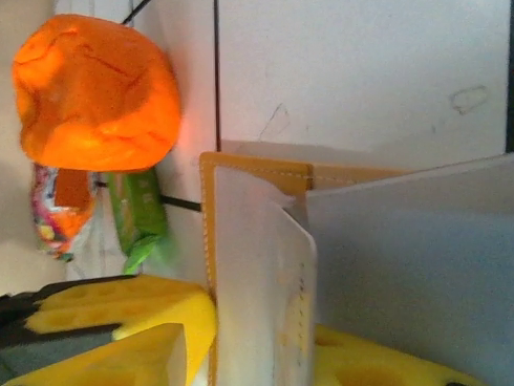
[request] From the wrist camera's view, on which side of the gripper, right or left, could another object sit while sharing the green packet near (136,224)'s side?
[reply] left
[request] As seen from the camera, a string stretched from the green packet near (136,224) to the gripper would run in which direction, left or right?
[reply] right
